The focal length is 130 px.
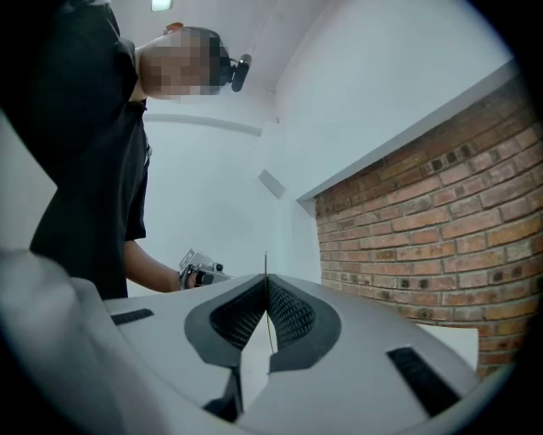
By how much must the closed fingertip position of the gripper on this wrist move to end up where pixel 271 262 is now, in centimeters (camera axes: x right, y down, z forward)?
(0.7, 29.9, 73.8)

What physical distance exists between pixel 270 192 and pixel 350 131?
69.0 cm

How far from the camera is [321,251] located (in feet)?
2.597

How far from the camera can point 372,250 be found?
0.484 meters

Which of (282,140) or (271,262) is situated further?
(282,140)

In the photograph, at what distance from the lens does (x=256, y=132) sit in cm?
113.3

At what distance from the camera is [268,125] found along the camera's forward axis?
1.061m

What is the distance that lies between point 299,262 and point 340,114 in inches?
34.34

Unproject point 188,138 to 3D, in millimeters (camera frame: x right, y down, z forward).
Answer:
(-686, -609, 870)

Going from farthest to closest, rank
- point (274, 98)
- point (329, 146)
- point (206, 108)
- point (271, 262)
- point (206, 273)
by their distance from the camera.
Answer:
point (274, 98) > point (206, 108) > point (271, 262) > point (329, 146) > point (206, 273)

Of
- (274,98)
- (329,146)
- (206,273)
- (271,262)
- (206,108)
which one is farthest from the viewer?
(274,98)

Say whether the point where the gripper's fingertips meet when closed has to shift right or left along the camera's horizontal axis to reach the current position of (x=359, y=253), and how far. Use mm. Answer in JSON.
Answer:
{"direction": "right", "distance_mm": 447}

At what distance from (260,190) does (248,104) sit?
109.2 cm

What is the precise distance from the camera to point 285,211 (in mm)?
898

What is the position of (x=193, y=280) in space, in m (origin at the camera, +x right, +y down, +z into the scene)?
(-0.161, 0.142, 0.220)

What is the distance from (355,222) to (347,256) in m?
0.189

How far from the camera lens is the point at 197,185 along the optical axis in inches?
31.87

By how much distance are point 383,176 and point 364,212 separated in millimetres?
197

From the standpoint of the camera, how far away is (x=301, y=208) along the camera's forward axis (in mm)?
881

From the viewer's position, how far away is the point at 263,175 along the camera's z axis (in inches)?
37.18

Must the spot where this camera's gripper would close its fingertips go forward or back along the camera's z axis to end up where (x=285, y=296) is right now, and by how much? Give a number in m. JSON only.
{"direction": "back", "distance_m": 0.029}

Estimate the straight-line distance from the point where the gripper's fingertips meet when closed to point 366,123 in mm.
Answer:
648

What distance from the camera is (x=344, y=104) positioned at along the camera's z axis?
1.588 feet

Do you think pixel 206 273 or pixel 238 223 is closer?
pixel 206 273

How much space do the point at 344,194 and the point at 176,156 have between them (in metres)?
1.190

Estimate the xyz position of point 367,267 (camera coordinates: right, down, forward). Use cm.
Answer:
(45.7, 26.1, 49.1)

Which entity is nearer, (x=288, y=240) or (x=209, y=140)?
(x=288, y=240)
